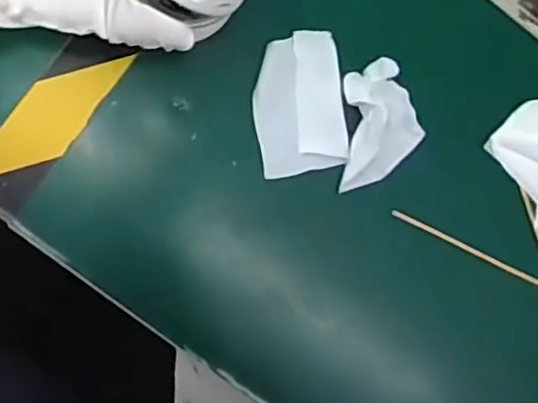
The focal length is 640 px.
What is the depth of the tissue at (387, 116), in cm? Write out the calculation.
Endpoints: (382, 56), (381, 179)
Real size: about 7.5 cm
Apparent size = sqrt((382 - 381)^2 + (179 - 56)^2) = 123 px
Depth = focal length * real size / apparent size = 640 * 7.5 / 123 = 39.0 cm
